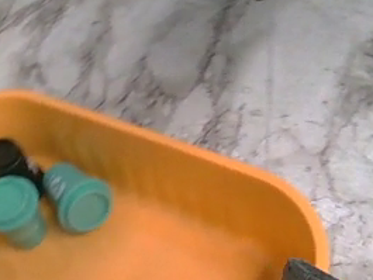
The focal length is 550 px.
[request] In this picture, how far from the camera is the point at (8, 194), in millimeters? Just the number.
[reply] 318
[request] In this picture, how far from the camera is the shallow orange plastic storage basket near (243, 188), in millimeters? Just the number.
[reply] 290
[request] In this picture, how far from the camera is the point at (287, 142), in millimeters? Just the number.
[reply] 372
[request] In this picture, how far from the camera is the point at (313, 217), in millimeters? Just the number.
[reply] 261
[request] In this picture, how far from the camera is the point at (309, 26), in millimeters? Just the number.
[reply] 433
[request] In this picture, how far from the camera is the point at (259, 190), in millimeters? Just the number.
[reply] 284
